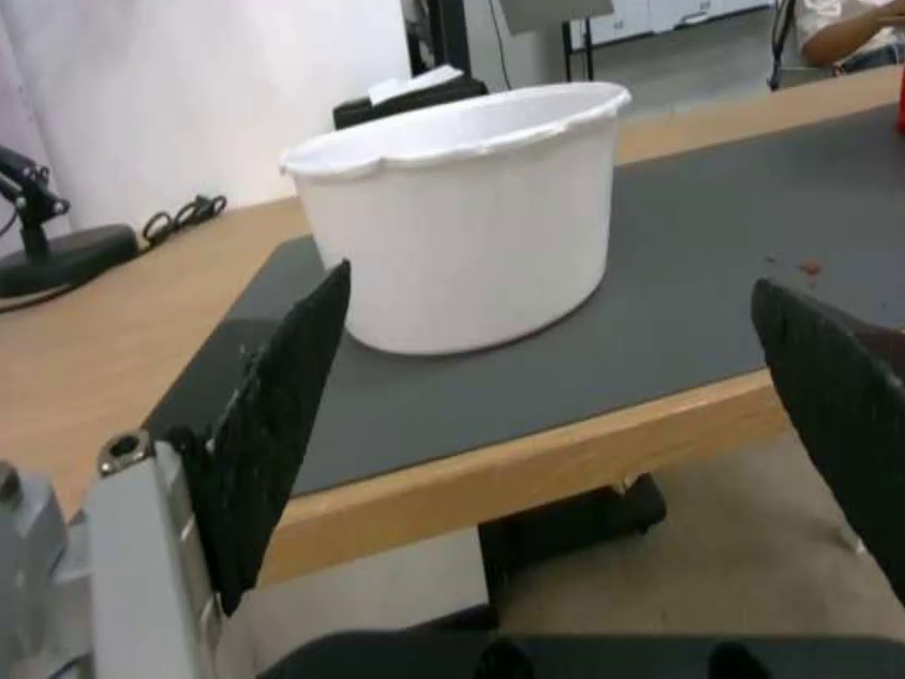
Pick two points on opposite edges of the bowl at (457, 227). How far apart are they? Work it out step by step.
Physical size ~ 18.2 cm
Opposite edges: (320, 258), (611, 193)
Size in the image = sqrt((611 - 320)**2 + (258 - 193)**2) = 298 px
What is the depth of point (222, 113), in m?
0.782
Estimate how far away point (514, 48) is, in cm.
287.1
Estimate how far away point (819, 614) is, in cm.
104.1
